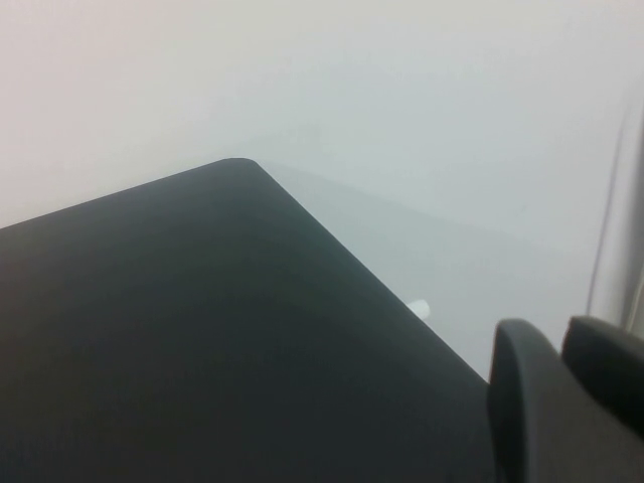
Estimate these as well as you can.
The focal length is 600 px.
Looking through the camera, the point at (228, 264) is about 45.5 centimeters away.
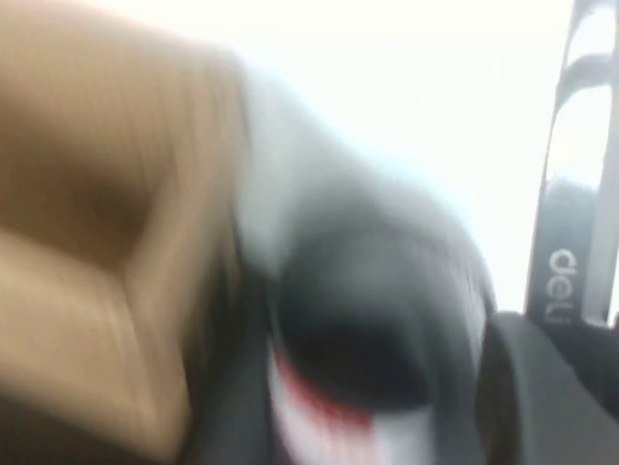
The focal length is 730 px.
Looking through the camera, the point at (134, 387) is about 33.0 centimeters away.
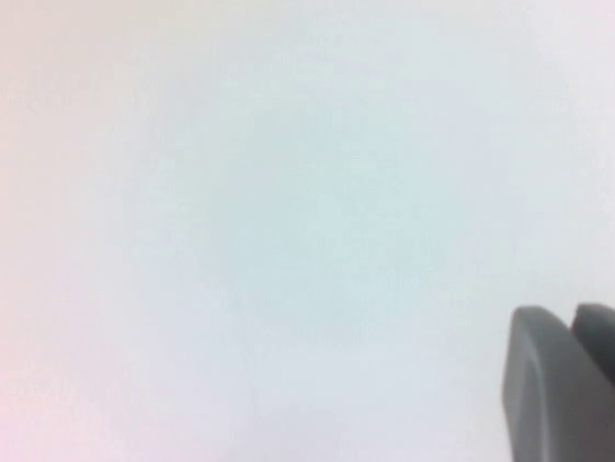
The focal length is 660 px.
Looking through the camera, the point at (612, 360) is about 9.8 centimeters away.
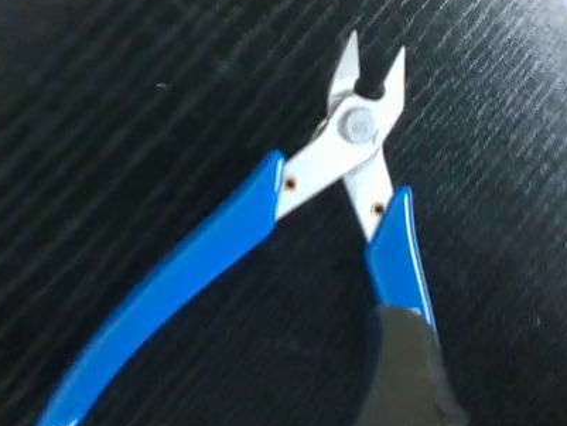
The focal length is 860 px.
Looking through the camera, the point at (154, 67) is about 19.7 centimeters away.
